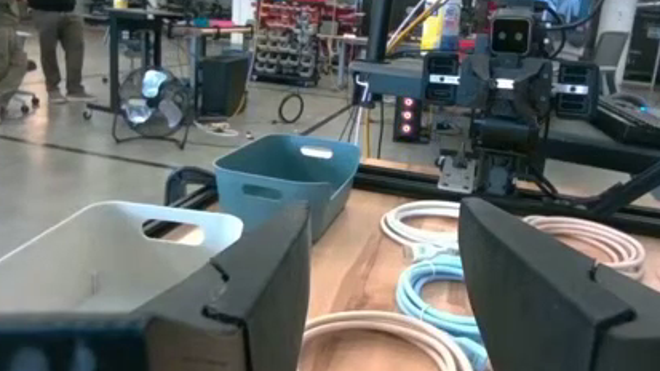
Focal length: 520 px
Looking at the gripper, is the white bin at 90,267 off to its left or its right?
=> left
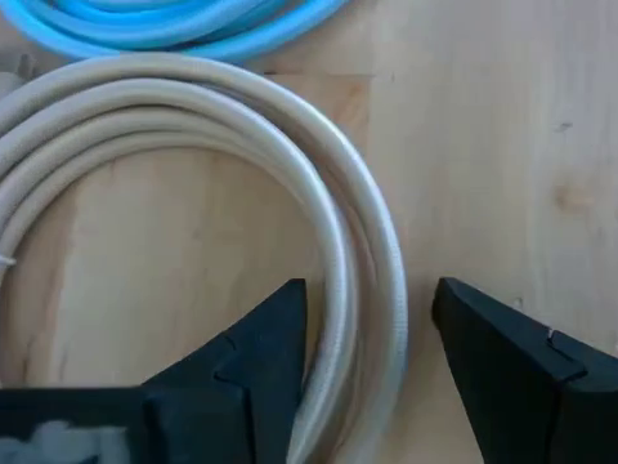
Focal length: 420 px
Looking at the gripper, is the light blue coil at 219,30 off to its left or its right?
=> left
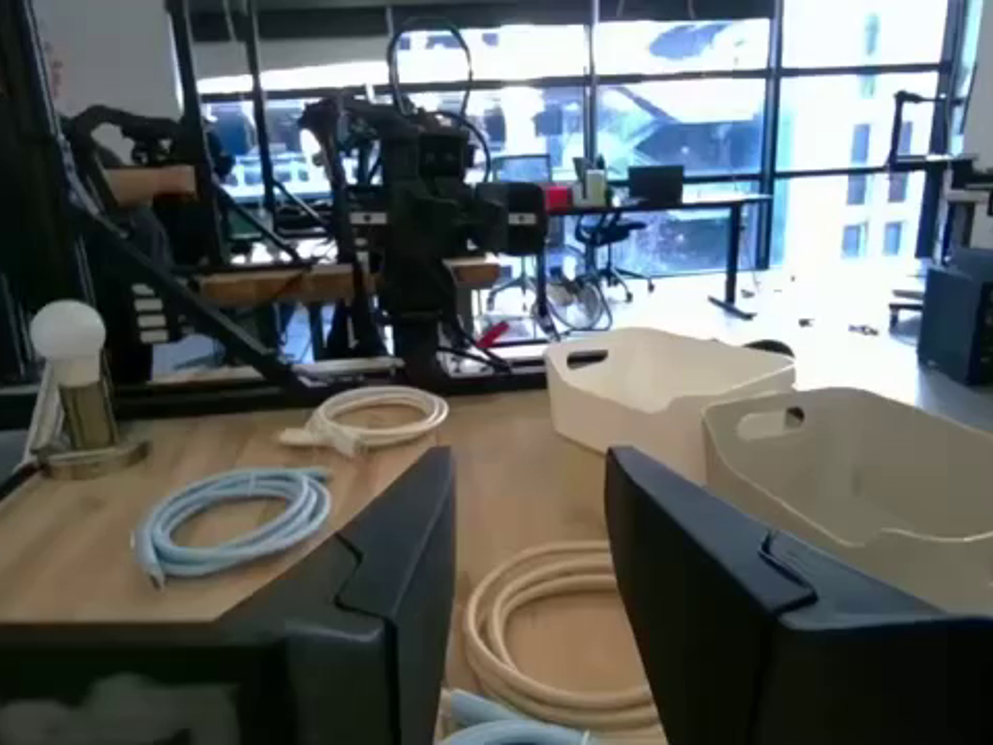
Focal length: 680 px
Looking at the gripper, is the beige bin at 960,516 off to its left or its right?
=> right
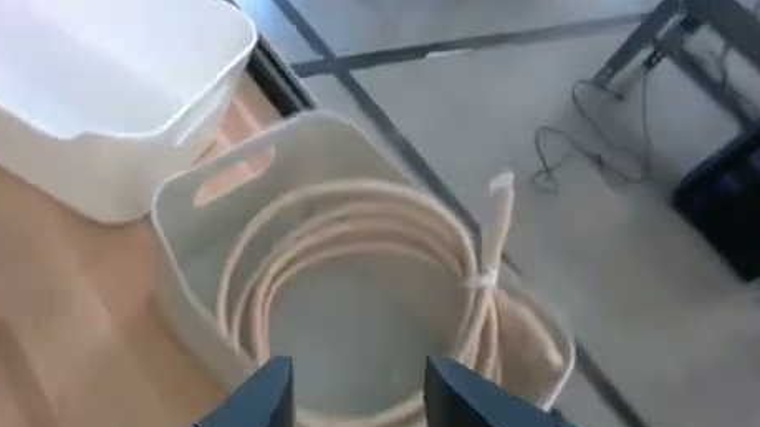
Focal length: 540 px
Looking at the gripper, is the white bin at 78,86 off to its left or its right?
=> left
